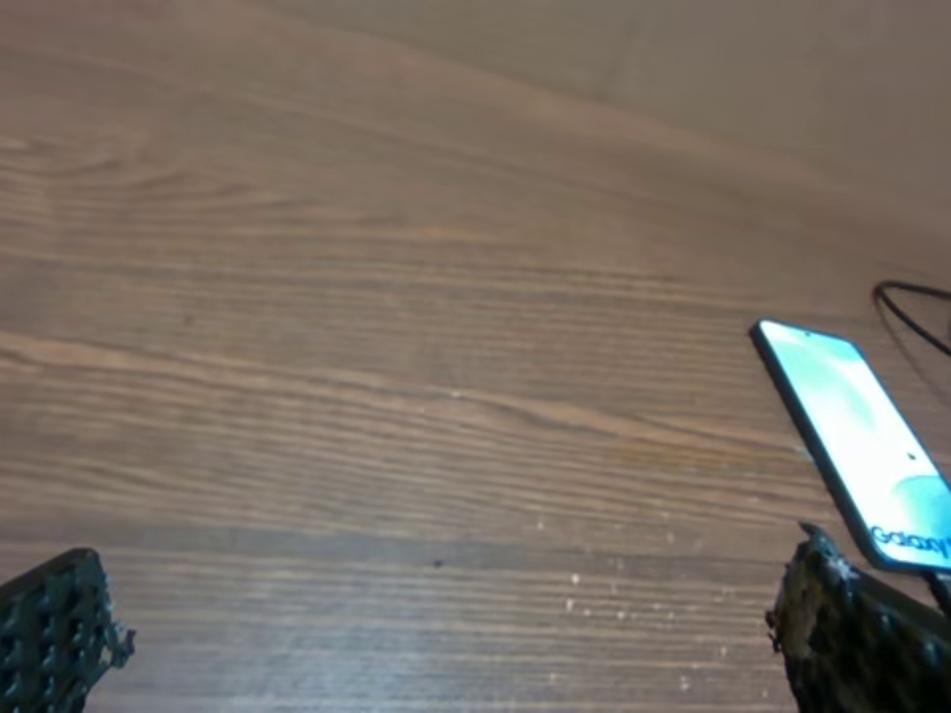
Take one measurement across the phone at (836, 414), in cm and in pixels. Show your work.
Physical span ≈ 15.7 cm
Opposite edges: (774, 321), (940, 569)
Span in the image = √((940 − 774)² + (569 − 321)²) = 298 px
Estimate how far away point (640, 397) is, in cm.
31.6
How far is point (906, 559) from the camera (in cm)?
28.6
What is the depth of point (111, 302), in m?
0.254
